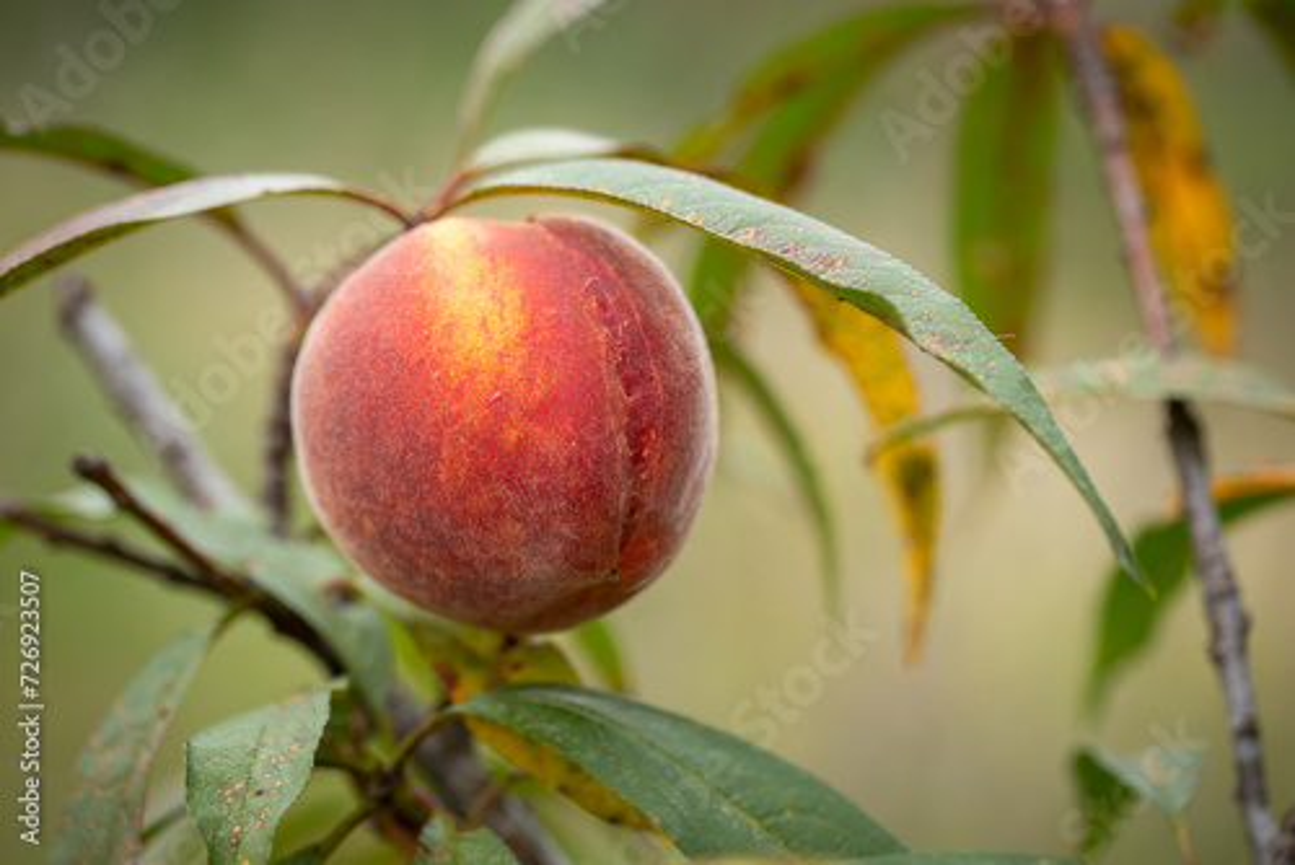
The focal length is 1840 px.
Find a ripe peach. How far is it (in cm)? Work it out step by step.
Position in the image: (506, 418)
Endpoints: (299, 371), (713, 459)
Apparent size = √((713 - 299)² + (459 - 371)²) = 423 px
Actual size ≈ 6.3 cm
Distance from the camera = focal length · actual size / apparent size = 1840 · 6.3 / 423 = 27.4 cm
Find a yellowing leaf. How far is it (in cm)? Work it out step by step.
Position in the image: (897, 462)
Endpoints: (832, 296), (918, 656)
Apparent size = √((918 - 832)² + (656 - 296)²) = 370 px
Actual size ≈ 6.9 cm
Distance from the camera = focal length · actual size / apparent size = 1840 · 6.9 / 370 = 34.3 cm
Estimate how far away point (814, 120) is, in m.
0.440
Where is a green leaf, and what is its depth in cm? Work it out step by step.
Position in the image: (830, 273)
Endpoints: (503, 169), (1140, 573)
Apparent size = √((1140 - 503)² + (573 - 169)²) = 754 px
Actual size ≈ 10.2 cm
Distance from the camera = focal length · actual size / apparent size = 1840 · 10.2 / 754 = 24.9 cm
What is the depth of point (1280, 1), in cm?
43.8
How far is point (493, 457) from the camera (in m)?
0.266
